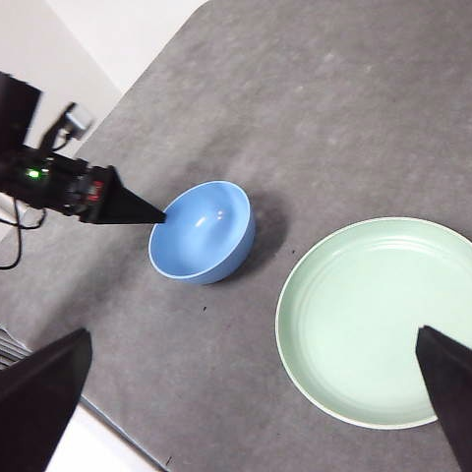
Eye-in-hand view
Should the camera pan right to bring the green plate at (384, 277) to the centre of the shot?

Yes.

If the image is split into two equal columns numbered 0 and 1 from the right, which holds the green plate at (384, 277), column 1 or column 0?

Column 0.

